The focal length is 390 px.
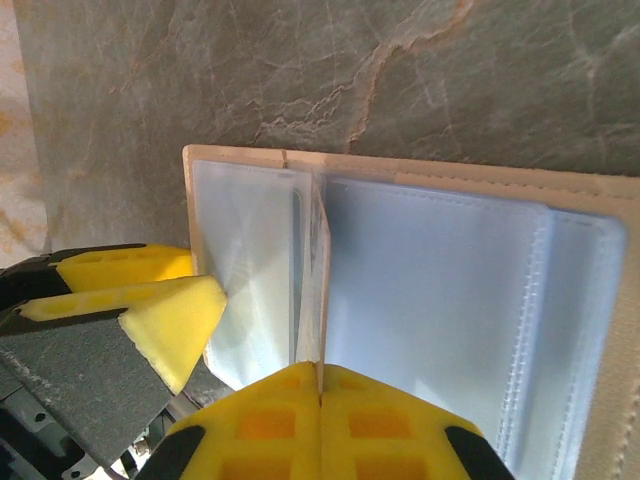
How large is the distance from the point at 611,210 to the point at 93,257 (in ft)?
0.60

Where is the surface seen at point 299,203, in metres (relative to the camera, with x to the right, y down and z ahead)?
(-0.008, -0.010, 0.123)

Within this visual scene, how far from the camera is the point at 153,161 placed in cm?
21.1

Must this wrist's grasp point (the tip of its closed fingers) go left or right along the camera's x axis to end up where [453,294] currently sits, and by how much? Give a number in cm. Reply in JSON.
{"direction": "right", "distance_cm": 2.9}

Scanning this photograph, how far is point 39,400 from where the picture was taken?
12.1cm

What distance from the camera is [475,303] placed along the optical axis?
0.09m

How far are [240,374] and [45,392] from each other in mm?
68

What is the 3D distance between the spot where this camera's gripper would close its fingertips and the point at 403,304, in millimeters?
28

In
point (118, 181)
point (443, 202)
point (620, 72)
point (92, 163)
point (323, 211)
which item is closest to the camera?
point (620, 72)

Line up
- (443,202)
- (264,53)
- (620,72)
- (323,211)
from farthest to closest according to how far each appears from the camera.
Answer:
(264,53) → (323,211) → (443,202) → (620,72)

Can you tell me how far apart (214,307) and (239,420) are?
0.291ft

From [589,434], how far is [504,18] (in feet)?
0.27

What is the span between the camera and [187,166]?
178mm

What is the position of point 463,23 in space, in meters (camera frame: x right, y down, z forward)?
(0.030, -0.045, 0.082)

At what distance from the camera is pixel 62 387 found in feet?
0.40

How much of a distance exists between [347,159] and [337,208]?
1.4 centimetres

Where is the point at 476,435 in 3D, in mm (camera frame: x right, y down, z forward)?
(24, 31, 61)

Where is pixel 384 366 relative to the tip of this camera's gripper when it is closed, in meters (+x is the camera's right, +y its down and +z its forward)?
(0.016, 0.001, 0.015)

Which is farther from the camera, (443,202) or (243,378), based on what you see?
(243,378)

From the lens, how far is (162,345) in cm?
13.1

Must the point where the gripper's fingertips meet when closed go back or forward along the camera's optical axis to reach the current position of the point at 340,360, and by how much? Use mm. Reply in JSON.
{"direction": "forward", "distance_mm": 28}

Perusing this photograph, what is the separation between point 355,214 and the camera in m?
0.11

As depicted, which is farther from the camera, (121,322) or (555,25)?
(121,322)

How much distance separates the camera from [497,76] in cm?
7.9

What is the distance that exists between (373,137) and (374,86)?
1.3cm

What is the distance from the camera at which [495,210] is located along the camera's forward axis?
0.265 ft

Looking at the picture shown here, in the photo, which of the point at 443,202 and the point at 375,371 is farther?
the point at 375,371
